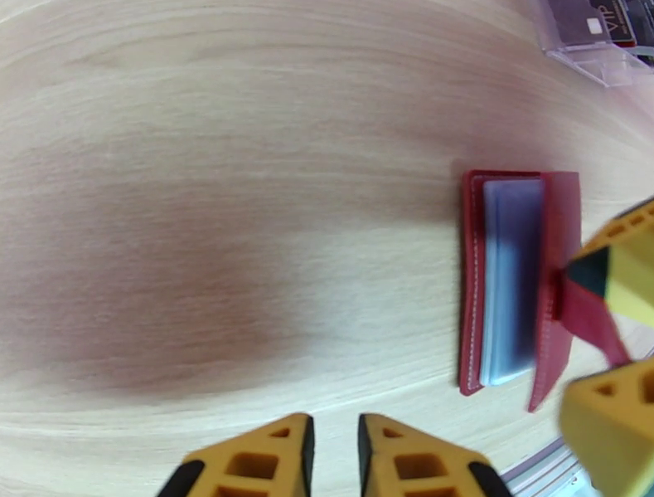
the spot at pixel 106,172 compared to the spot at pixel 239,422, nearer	The spot at pixel 106,172.
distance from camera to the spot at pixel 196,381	11.3cm.
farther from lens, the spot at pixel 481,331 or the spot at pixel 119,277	The spot at pixel 481,331.
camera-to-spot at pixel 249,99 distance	10.7cm.
